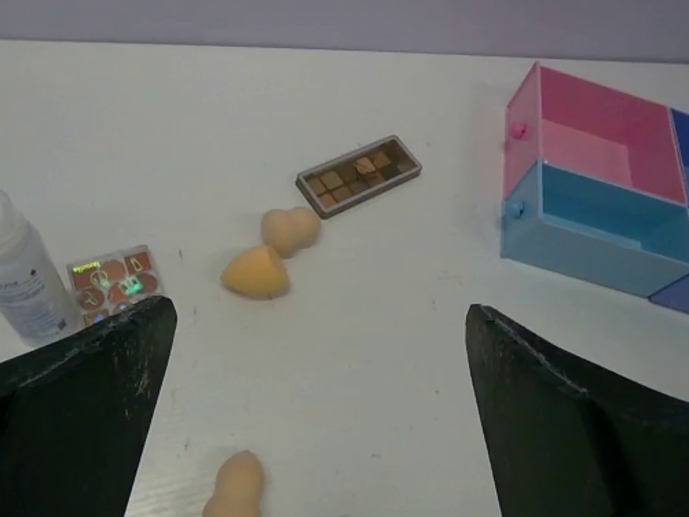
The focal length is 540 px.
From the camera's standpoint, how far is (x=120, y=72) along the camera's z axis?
0.551 metres

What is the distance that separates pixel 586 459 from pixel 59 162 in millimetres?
514

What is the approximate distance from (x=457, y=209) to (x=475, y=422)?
21.9 cm

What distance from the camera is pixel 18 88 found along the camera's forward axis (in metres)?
0.513

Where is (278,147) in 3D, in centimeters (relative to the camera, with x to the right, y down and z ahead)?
(-6.7, -11.3, 55.0)

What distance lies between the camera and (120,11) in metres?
0.539

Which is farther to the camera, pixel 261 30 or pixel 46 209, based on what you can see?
pixel 261 30

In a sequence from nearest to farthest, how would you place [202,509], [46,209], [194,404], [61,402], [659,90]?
[61,402]
[202,509]
[194,404]
[46,209]
[659,90]

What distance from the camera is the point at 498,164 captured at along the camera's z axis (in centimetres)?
61.2

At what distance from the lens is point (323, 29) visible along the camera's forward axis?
0.616 metres

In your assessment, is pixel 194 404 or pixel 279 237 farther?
pixel 279 237

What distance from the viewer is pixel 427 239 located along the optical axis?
1.759 feet

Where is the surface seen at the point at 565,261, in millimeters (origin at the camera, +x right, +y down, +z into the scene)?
(218, 3, 533)

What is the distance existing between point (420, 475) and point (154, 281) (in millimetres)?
265

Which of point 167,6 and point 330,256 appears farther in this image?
point 167,6

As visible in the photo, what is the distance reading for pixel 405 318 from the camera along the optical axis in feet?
1.600

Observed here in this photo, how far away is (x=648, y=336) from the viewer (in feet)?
1.775

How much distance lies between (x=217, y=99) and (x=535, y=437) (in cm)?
53.3

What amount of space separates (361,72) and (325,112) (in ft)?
0.277

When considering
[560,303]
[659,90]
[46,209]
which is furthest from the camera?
[659,90]

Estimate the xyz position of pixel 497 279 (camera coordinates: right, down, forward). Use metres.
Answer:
(0.150, 0.021, 0.532)

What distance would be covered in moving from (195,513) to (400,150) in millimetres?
393

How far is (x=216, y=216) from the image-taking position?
0.494 metres
